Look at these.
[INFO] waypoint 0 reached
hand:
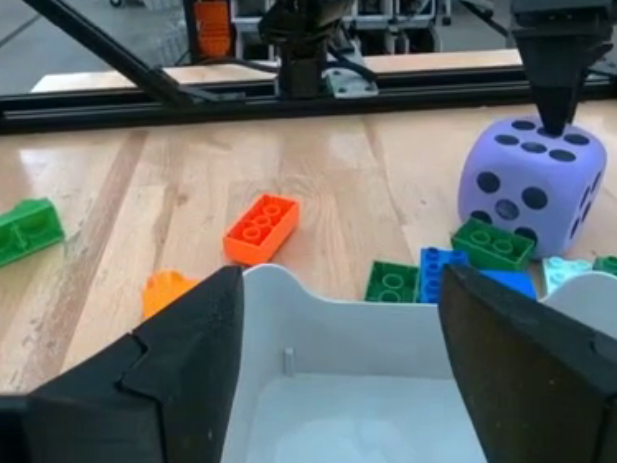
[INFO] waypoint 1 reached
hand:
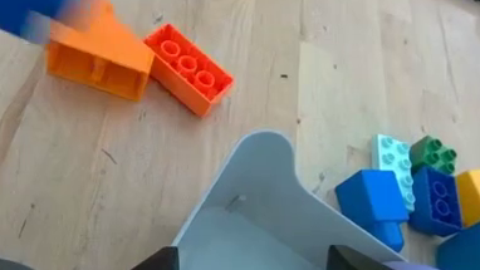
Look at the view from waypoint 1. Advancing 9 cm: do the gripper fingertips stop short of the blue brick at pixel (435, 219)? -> yes
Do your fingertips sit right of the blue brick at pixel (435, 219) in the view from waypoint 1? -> no
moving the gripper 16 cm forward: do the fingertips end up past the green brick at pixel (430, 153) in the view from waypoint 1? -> no
